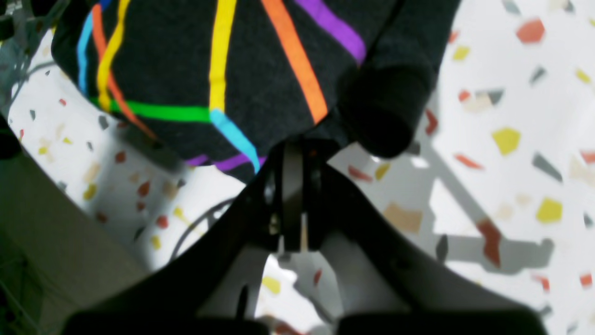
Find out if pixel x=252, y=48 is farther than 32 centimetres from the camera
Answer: No.
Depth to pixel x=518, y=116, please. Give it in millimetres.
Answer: 122 millimetres.
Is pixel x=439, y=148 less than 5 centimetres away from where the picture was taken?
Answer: No.
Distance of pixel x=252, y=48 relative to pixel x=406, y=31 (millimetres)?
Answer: 81 millimetres.
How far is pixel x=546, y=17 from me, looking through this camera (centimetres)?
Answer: 11.8 centimetres.
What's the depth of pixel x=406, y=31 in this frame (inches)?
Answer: 5.2 inches.
